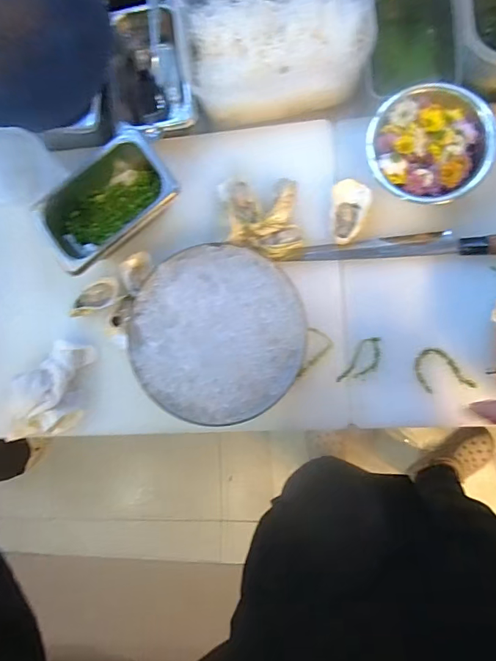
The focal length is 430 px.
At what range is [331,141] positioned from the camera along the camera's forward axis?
1.848 ft

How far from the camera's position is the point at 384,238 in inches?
21.65

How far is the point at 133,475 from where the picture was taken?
1.471 metres

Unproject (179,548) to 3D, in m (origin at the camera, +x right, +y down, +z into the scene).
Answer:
(-0.223, 0.706, 1.403)

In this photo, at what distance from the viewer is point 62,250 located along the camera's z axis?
1.803 ft

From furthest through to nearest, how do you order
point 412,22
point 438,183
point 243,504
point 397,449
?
point 243,504, point 397,449, point 412,22, point 438,183

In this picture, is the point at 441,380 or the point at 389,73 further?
the point at 389,73

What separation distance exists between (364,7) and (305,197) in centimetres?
21.8

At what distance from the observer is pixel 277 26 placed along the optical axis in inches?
20.91

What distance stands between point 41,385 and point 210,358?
0.756ft

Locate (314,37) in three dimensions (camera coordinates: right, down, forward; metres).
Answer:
(0.081, -0.355, 0.524)

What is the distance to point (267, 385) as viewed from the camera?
1.672 ft

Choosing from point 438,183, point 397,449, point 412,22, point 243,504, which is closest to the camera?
point 438,183

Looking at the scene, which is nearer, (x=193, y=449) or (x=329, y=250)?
(x=329, y=250)

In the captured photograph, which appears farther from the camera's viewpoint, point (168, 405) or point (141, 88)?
point (141, 88)

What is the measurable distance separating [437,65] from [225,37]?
0.929 feet

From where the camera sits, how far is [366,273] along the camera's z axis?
55.5 cm

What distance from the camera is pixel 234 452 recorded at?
1420 millimetres

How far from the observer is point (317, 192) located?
577mm

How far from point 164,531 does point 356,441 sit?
2.303ft

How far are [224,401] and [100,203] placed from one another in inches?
12.37

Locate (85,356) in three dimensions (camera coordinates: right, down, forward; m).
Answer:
(-0.219, 0.035, 0.581)

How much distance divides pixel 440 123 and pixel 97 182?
0.440m
